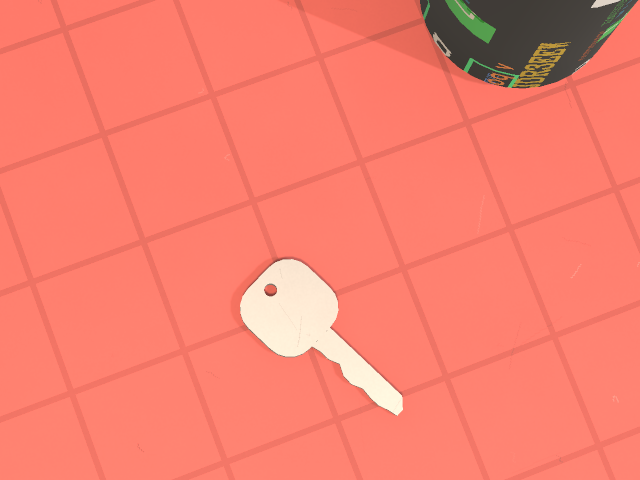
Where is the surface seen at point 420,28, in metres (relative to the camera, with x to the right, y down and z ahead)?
(0.032, -0.067, 0.509)

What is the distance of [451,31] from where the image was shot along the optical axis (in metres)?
0.481

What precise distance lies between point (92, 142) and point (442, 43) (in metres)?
0.113

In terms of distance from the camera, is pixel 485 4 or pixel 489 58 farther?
pixel 489 58

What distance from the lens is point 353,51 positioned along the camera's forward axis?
50.7cm

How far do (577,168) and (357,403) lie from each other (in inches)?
4.01

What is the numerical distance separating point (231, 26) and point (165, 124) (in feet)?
0.125

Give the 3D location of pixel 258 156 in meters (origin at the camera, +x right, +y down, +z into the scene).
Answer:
(-0.019, -0.026, 0.499)

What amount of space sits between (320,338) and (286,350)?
1.1cm

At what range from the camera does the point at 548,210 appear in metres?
0.502

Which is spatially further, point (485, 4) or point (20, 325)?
point (20, 325)

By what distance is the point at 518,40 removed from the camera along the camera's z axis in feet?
1.494

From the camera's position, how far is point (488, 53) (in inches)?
18.71

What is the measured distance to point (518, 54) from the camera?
467 mm

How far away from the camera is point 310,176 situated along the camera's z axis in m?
0.499

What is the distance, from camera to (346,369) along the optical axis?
487 mm

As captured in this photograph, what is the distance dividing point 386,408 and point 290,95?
10.3cm

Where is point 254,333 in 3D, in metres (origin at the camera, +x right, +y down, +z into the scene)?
(-0.020, 0.028, 0.487)

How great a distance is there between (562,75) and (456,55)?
3.4cm

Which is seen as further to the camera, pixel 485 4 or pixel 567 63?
pixel 567 63

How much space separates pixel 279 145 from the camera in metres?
0.500
